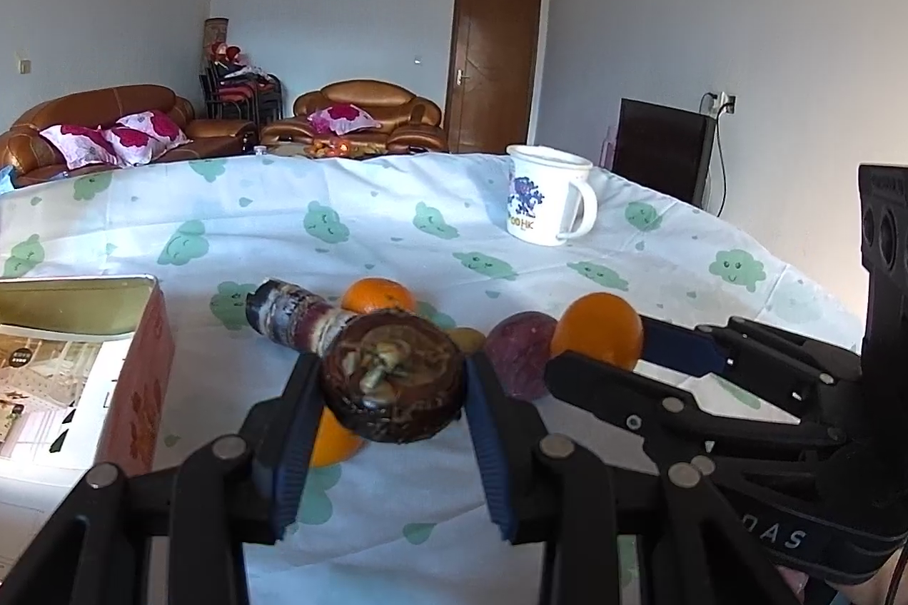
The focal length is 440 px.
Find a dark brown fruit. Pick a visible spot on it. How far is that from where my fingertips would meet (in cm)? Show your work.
Where the fingertips would meet: at (392, 367), depth ≈ 13.1 cm
Dark brown fruit: at (391, 369), depth ≈ 10.2 cm
Forward = object depth − fingertip depth = 10.2 − 13.1 = -2.9 cm
Right of the fingertips ≈ 0.0 cm
Down from the fingertips ≈ -0.7 cm
Straight-line distance = √(forward² + right² + down²) = √((-2.9)² + 0.0² + (-0.7)²) = 3.0 cm
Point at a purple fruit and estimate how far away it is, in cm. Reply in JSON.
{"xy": [518, 340], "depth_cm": 21.2}
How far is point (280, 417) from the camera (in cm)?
8.6
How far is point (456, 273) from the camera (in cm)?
37.1
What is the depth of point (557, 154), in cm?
48.8
